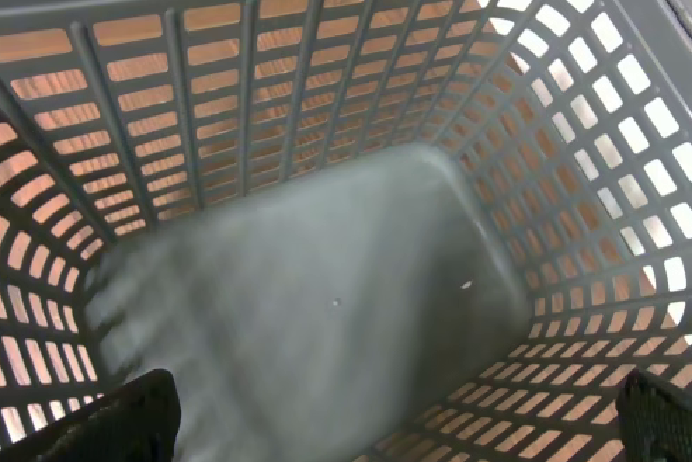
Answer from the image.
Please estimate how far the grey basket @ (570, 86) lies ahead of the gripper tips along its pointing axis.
11.9 inches
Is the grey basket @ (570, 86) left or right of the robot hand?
Right
